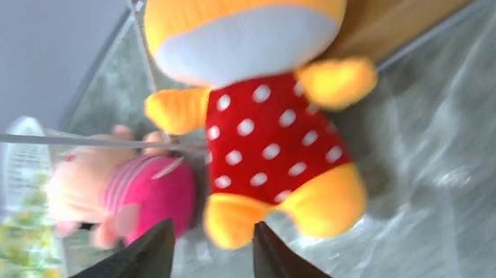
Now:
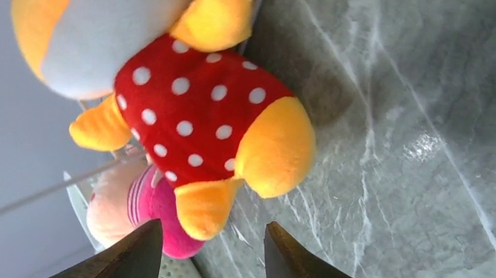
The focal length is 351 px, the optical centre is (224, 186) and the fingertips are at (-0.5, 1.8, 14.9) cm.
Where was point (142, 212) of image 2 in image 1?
[130, 196]
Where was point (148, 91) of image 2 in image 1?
[259, 108]
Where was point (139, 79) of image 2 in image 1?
[258, 95]
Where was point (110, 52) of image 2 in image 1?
[251, 62]
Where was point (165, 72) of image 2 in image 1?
[281, 101]
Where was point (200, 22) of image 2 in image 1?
[328, 81]
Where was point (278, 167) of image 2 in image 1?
[338, 215]
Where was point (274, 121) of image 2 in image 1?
[342, 179]
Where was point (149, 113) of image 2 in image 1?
[248, 124]
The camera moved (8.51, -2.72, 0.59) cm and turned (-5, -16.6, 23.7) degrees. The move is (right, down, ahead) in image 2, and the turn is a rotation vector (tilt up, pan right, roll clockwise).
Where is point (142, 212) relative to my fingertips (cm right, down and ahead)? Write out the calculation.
Match in image 1: (130, 196)
Lens distortion: small
With the camera's turn undone = (130, 196) rotated by (5, 16.6, -23.7) degrees = (236, 181)
Shift in x = 236 - 142 = 94 px
Pixels from centre = 236 - 224 = 12 px
Depth = (focal length · move right - pixels from centre · move ahead) / shift = (351 · 8.51 - 12 · 0.59) / 94 = (2987.01 - 7.08) / 94 = 2979.93 / 94 = 31.7 cm
Right of the camera = (x - centre x) · depth / focal length = (142 - 224) · 31.7 / 351 = -7.4 cm
Down from the camera = (y - centre y) · depth / focal length = (212 - 186) · 31.7 / 351 = 2.3 cm
From the fingertips = (right, down, depth) - fingertips = (-7.4, 2.3, 31.7) - (-0.5, 1.8, 14.9) = (-6.9, 0.5, 16.8) cm
Between the fingers? no
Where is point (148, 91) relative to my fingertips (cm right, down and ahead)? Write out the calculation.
Match in image 1: (259, 108)
Lens distortion: small
With the camera's turn undone = (259, 108) rotated by (5, 16.6, -23.7) degrees = (322, 40)
Shift in x = 322 - 148 = 174 px
Pixels from centre = 322 - 224 = 98 px
Depth = (focal length · move right - pixels from centre · move ahead) / shift = (351 · 8.51 - 98 · 0.59) / 174 = (2987.01 - 57.82) / 174 = 2929.19 / 174 = 16.8 cm
Right of the camera = (x - centre x) · depth / focal length = (148 - 224) · 16.8 / 351 = -3.6 cm
Down from the camera = (y - centre y) · depth / focal length = (91 - 186) · 16.8 / 351 = -4.5 cm
From the fingertips = (right, down, depth) - fingertips = (-3.6, -4.5, 16.8) - (-0.5, 1.8, 14.9) = (-3.1, -6.3, 1.9) cm
Between the fingers? no
